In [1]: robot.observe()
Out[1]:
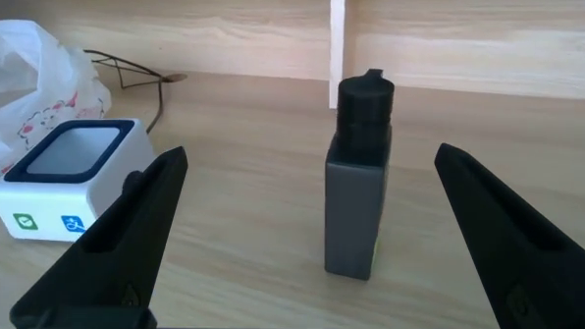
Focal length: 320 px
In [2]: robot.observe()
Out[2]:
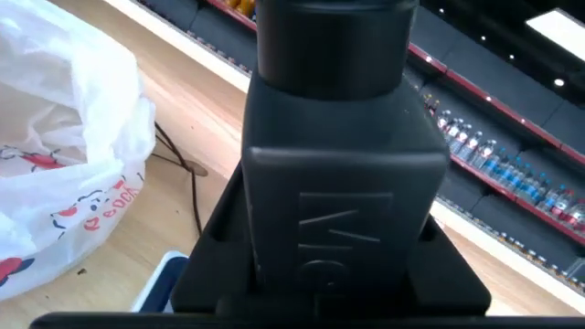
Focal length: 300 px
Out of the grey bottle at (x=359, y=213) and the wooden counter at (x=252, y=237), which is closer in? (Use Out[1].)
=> Of the grey bottle at (x=359, y=213) and the wooden counter at (x=252, y=237), the camera is closer to the grey bottle.
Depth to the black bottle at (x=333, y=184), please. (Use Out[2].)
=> The black bottle at (x=333, y=184) sits 0.053 m from the camera.
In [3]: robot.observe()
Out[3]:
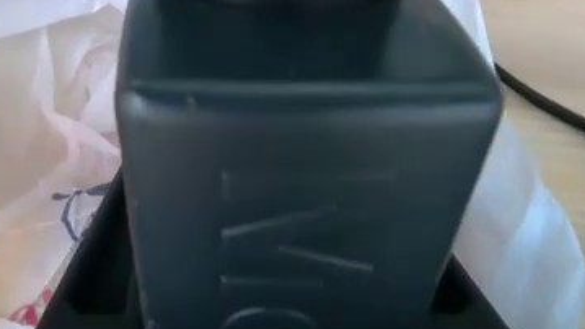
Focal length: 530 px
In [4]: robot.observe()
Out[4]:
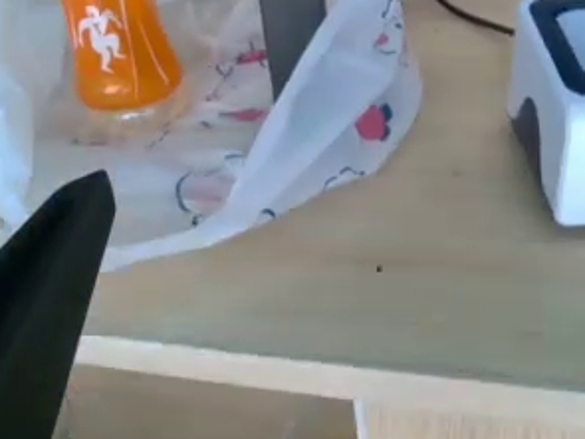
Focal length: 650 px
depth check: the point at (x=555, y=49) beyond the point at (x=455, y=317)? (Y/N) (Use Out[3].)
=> Y
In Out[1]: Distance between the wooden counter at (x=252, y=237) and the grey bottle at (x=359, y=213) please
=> A straight line from the wooden counter at (x=252, y=237) to the grey bottle at (x=359, y=213) would be 0.115 m long.
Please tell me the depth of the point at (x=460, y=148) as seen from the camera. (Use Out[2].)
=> The camera sees the point at (x=460, y=148) at a depth of 1.705 m.
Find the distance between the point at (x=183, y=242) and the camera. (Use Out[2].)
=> The depth of the point at (x=183, y=242) is 0.328 m.
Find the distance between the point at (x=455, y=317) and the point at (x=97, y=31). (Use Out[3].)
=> The segment joining the point at (x=455, y=317) and the point at (x=97, y=31) has a length of 0.177 m.
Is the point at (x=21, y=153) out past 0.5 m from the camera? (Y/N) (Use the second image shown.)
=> N
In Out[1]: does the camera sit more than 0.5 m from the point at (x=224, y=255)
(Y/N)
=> N
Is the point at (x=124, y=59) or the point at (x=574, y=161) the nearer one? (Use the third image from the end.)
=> The nearer to the camera, of the point at (x=124, y=59) and the point at (x=574, y=161), is the point at (x=124, y=59).
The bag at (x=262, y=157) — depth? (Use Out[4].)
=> Along the camera's viewing axis, the bag at (x=262, y=157) is 0.309 m out.
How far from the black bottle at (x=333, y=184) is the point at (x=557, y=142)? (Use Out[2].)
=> The segment joining the point at (x=557, y=142) and the black bottle at (x=333, y=184) has a length of 2.086 m.
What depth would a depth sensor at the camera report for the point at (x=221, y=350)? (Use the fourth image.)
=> From the lens, the point at (x=221, y=350) is about 0.274 m away.
